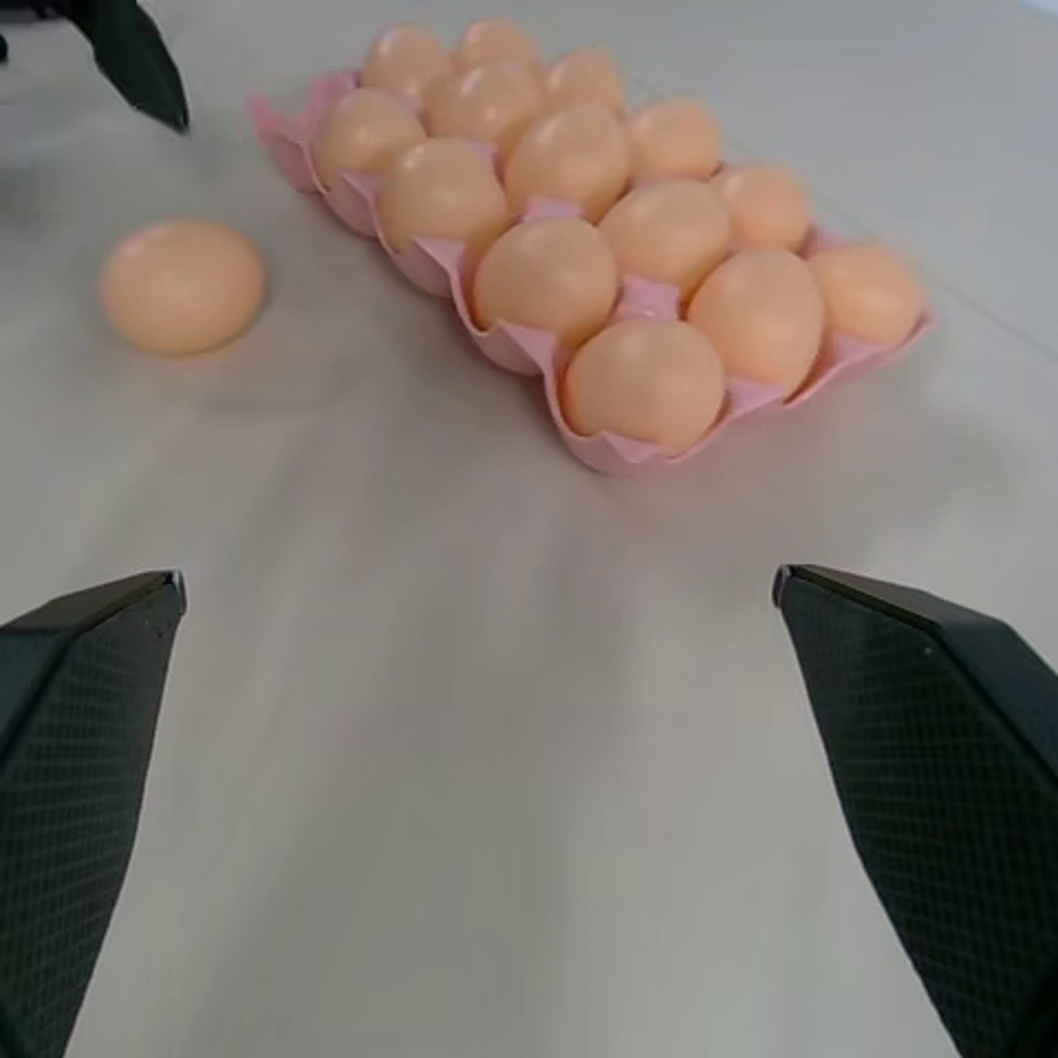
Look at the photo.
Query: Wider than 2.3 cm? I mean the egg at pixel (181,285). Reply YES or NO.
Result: YES
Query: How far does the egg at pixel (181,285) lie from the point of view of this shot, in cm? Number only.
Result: 25.2
